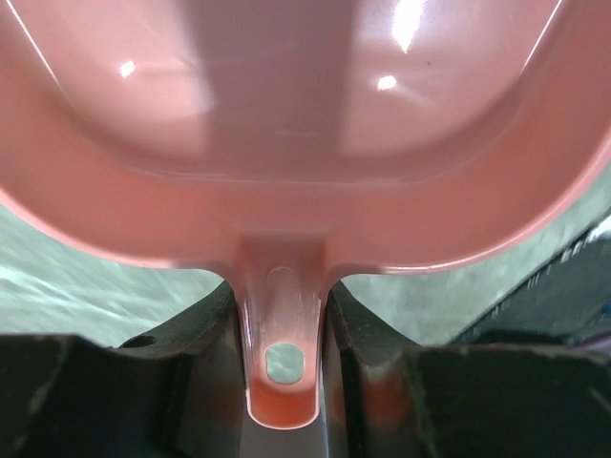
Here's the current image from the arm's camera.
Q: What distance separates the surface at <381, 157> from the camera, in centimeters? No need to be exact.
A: 12 centimeters
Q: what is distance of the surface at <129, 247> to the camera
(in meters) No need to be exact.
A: 0.10 meters
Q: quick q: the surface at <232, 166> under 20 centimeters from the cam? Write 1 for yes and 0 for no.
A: 1
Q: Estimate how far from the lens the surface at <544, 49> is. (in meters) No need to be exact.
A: 0.09 meters
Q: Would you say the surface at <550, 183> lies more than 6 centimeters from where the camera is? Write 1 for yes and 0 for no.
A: 1
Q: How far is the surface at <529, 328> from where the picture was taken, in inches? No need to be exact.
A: 9 inches
